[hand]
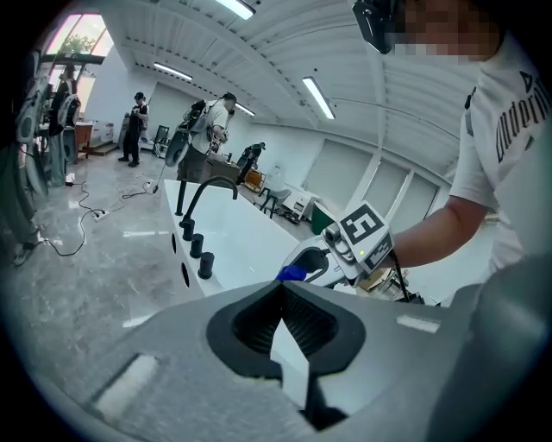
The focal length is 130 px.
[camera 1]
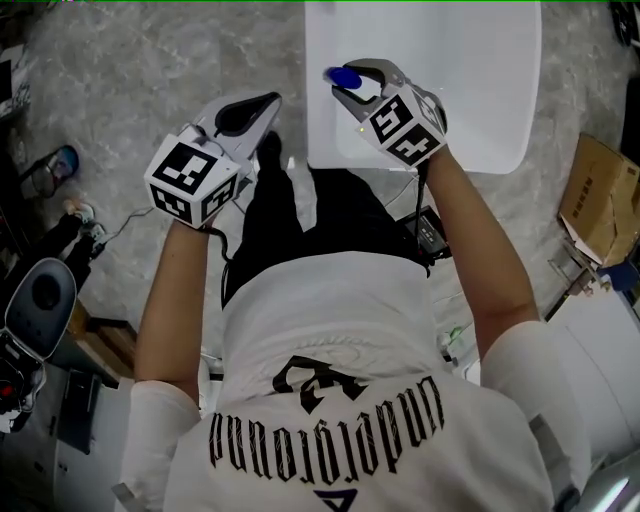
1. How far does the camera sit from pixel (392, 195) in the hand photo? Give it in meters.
2.65
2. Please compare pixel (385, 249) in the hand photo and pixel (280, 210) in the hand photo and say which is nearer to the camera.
pixel (385, 249) in the hand photo
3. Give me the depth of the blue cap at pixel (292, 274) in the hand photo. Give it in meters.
0.20
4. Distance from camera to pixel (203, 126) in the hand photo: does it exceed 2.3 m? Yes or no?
no
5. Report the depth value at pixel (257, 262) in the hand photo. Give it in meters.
1.12
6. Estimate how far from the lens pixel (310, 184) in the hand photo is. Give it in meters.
3.98
